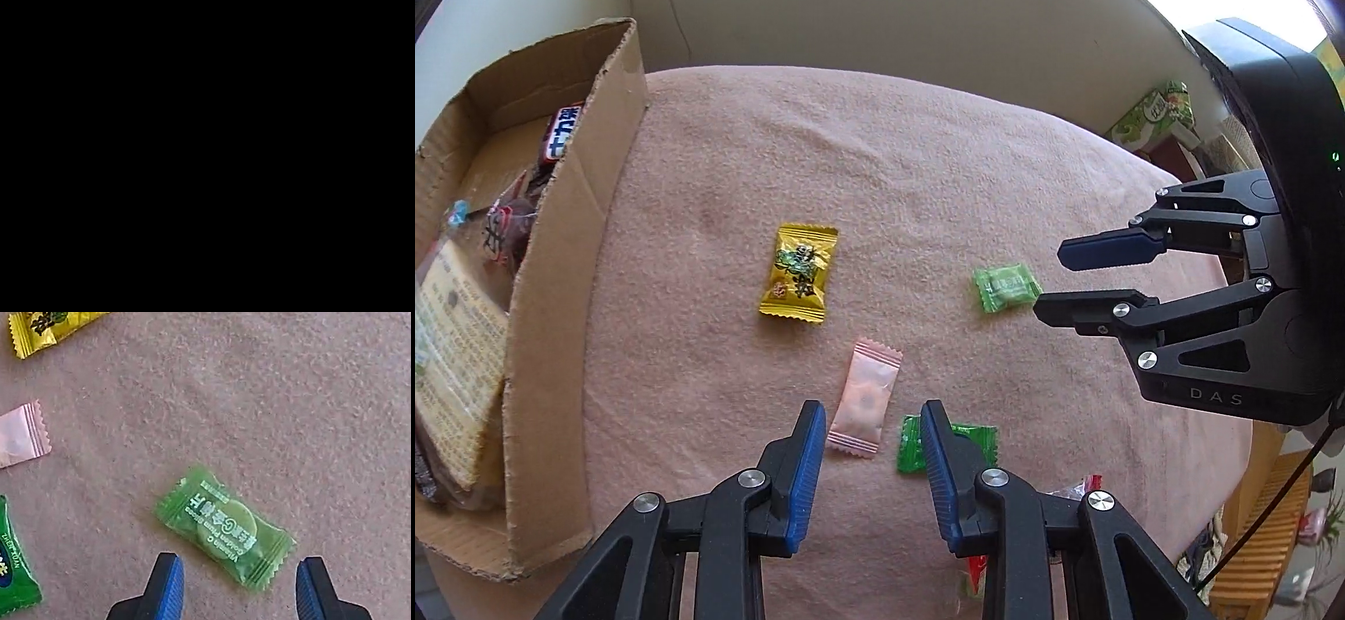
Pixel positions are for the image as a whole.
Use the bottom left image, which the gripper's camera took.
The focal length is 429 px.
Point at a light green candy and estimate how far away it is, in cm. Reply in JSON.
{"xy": [225, 532], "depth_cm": 14.9}
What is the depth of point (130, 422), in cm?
16.0
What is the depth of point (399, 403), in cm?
16.1
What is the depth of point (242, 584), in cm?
14.9
